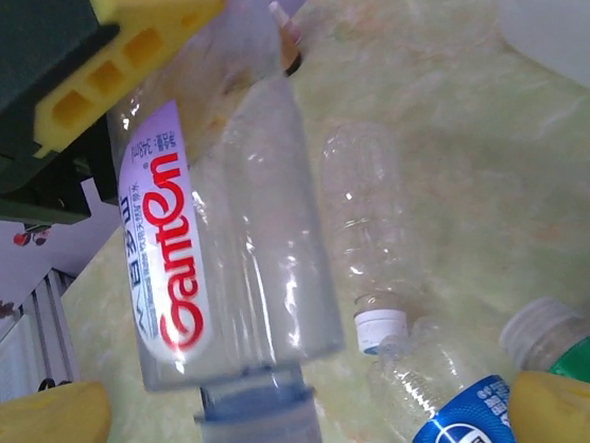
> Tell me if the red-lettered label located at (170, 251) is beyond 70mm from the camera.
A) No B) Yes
B) Yes
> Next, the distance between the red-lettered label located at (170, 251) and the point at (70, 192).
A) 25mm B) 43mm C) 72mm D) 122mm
C) 72mm
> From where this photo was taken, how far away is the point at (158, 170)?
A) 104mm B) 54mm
A) 104mm
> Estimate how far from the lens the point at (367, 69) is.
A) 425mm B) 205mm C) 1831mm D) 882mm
A) 425mm
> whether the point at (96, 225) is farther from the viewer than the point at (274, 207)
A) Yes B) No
A) Yes
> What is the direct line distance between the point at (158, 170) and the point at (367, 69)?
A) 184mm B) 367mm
B) 367mm
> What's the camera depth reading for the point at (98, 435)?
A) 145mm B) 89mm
B) 89mm
